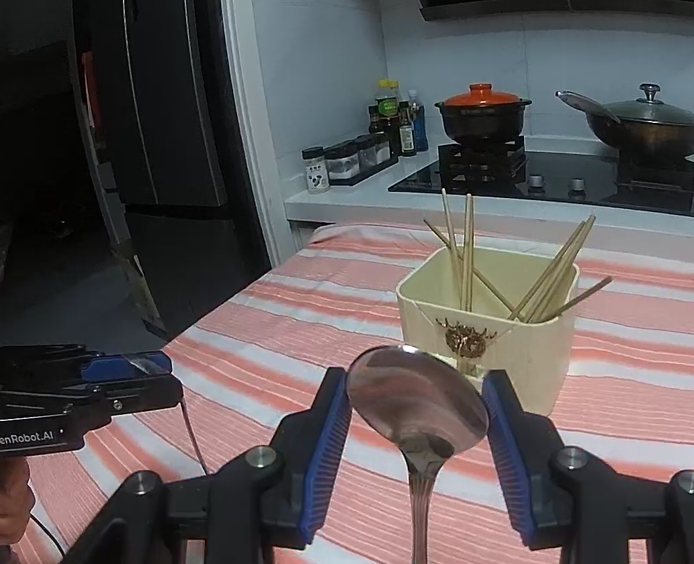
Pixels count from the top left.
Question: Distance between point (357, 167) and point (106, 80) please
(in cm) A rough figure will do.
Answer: The distance is about 113 cm.

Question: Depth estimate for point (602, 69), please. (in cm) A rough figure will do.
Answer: It's about 88 cm away.

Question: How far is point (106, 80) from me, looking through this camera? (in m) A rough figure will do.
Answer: About 1.29 m.

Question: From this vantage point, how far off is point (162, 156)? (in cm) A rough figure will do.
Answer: It's 119 cm away.

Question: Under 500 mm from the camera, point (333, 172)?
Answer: No.

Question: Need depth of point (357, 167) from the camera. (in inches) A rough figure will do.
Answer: Point (357, 167) sits about 42 in away.

